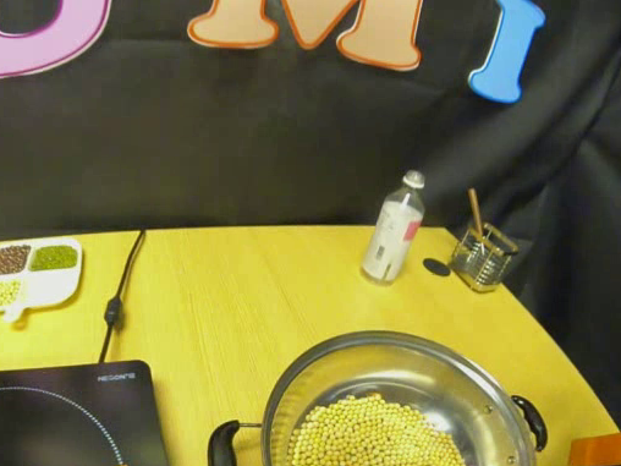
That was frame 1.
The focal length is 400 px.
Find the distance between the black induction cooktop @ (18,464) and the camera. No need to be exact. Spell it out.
Seven inches.

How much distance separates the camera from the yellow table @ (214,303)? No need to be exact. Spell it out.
Eighteen inches.

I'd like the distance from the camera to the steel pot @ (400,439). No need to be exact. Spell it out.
Thirteen inches.

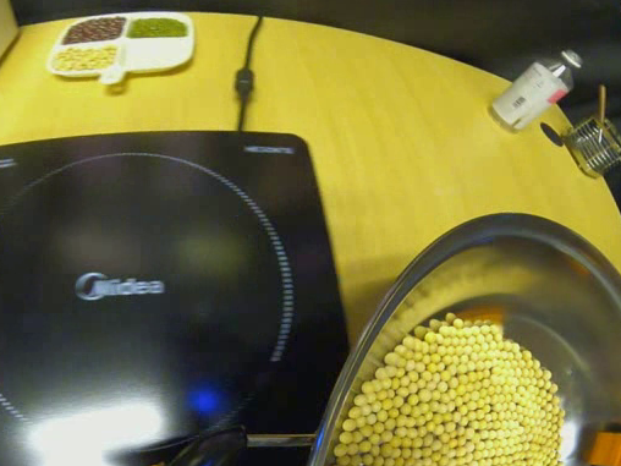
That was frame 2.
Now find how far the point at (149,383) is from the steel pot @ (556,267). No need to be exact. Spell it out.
Nine inches.

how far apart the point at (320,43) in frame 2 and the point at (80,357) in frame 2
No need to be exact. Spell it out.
Fourteen inches.

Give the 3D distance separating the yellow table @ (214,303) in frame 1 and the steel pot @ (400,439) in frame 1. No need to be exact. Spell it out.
Eleven inches.

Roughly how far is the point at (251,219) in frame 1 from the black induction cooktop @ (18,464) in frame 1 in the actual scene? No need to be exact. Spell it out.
Twenty inches.

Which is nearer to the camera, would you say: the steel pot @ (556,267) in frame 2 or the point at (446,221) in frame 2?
The steel pot @ (556,267) in frame 2.

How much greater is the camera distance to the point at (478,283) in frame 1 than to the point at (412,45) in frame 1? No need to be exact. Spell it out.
Five inches.

